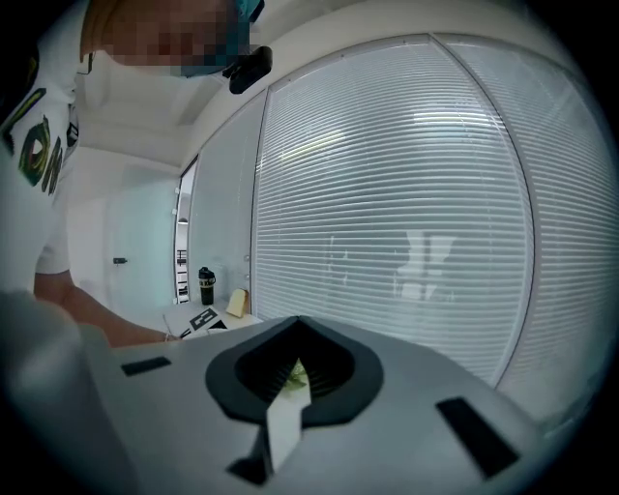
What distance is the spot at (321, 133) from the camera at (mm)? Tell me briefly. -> It's 526 mm away.
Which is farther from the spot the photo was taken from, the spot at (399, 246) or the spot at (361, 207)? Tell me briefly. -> the spot at (361, 207)
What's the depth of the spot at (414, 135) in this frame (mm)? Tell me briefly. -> Close to 351 mm.
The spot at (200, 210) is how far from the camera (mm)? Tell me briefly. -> About 1099 mm.
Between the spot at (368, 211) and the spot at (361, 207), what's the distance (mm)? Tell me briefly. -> About 28 mm apart.
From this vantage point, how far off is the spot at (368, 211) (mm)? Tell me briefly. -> It's roughly 435 mm from the lens.
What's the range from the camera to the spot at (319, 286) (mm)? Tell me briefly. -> That's 513 mm.
